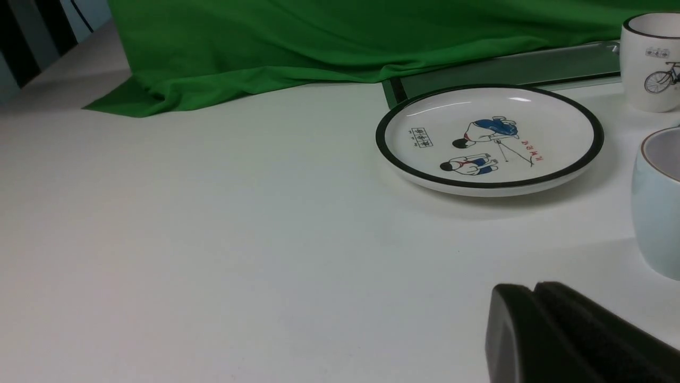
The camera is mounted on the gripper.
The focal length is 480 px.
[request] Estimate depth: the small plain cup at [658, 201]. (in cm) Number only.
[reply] 27.6
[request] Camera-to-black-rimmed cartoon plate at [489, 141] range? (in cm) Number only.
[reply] 44.4
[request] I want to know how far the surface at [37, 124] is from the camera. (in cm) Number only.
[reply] 67.1
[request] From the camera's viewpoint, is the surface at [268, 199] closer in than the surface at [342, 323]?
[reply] nope
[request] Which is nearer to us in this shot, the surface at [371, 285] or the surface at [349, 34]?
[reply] surface at [371, 285]
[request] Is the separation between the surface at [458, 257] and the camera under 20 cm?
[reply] nope
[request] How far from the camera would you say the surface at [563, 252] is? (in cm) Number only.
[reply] 32.8
